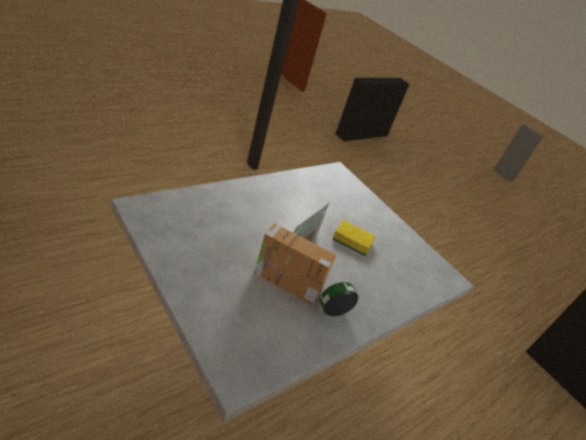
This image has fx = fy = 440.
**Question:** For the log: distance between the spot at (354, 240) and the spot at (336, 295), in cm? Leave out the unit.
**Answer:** 26.8

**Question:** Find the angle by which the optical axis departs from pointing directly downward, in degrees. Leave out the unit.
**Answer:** 52

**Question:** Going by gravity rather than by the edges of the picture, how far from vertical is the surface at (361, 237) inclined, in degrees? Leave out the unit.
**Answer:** 89

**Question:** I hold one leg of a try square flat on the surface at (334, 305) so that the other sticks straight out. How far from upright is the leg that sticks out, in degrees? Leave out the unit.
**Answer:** 90

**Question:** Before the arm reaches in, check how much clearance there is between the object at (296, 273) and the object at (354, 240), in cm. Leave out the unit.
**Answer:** 19.9

